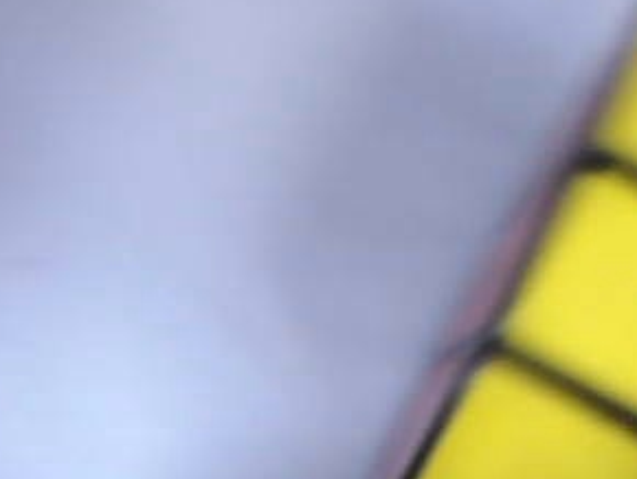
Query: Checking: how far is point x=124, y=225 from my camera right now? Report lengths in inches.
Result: 5.6 inches
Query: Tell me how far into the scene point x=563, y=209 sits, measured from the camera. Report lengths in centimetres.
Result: 8.4 centimetres
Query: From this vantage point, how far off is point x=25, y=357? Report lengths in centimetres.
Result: 13.6 centimetres
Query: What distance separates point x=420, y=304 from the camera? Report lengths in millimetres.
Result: 139 millimetres
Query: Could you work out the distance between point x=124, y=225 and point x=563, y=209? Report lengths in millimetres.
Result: 75 millimetres
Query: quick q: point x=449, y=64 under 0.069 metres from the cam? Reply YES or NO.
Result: NO
